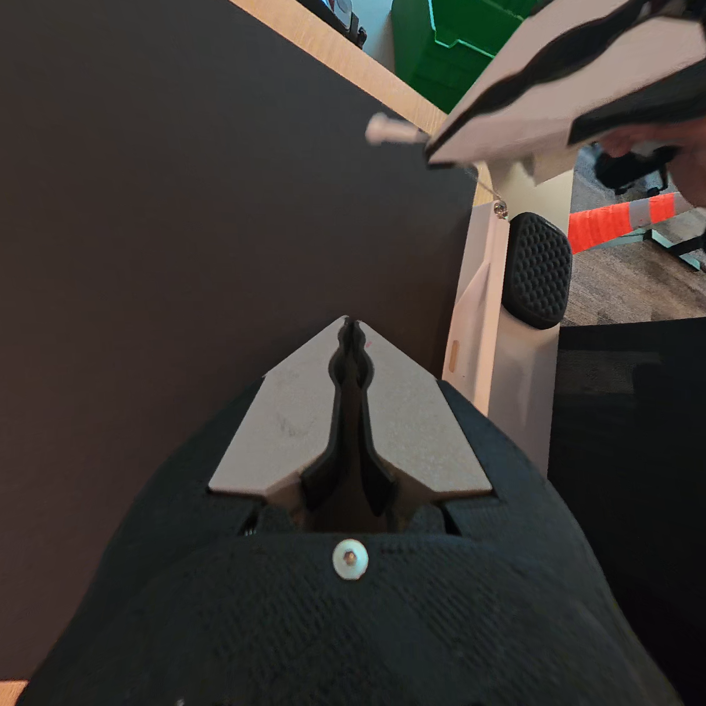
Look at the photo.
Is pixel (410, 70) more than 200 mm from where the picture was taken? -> yes
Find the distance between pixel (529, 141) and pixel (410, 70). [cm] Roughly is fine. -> 38 cm
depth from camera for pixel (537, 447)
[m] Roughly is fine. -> 0.42 m
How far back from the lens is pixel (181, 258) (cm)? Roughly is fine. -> 13 cm
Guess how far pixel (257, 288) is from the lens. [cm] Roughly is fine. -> 14 cm
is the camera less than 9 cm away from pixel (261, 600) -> yes
